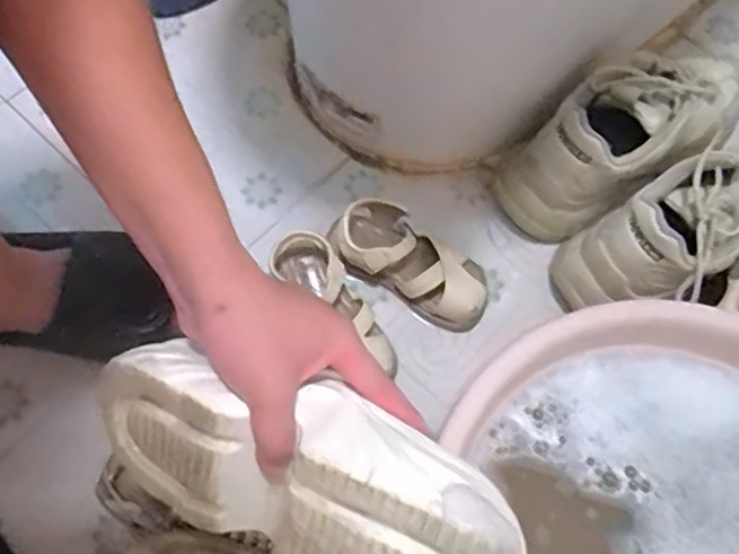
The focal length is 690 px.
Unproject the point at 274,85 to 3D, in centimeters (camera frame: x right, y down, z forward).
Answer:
(-10.2, -20.6, 73.5)

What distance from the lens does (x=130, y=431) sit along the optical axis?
431 millimetres

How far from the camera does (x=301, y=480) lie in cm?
36.5

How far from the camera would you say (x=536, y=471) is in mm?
493

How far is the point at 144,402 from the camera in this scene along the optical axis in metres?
0.417

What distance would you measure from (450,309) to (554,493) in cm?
19.3

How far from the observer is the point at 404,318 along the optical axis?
0.640 metres

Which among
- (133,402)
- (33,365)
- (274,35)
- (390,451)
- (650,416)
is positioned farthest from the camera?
(274,35)

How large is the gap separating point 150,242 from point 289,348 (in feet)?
0.319

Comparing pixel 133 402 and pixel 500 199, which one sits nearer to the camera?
pixel 133 402

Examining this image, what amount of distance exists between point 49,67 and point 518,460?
390mm

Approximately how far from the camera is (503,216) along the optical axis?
68.4 centimetres

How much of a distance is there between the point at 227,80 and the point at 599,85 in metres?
0.372

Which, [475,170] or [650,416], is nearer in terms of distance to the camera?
[650,416]

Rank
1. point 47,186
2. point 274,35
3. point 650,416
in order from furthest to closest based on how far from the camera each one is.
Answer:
point 274,35
point 47,186
point 650,416

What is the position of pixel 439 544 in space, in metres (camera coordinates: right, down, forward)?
(0.033, 0.128, 0.332)

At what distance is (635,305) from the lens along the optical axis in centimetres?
50.7

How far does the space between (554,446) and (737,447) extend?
13.0cm

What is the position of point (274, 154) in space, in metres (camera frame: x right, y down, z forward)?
(-0.097, -0.125, 0.698)

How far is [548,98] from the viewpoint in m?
0.680

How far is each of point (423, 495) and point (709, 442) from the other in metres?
0.274

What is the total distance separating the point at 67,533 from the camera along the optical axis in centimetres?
53.6

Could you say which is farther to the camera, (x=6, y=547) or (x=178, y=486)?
(x=6, y=547)
